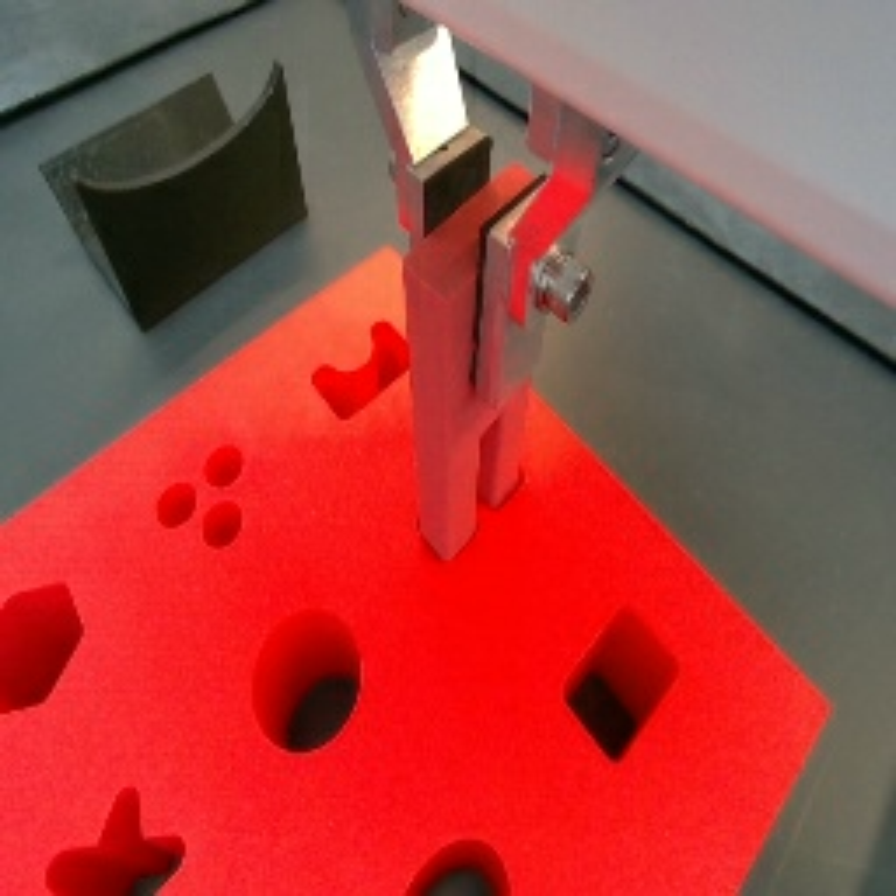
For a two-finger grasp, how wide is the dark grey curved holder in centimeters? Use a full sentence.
The estimated width of the dark grey curved holder is 13.9 cm.

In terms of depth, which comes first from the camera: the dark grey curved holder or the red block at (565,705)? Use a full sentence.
Comparing the dark grey curved holder with the red block at (565,705), the nearer to the camera is the red block.

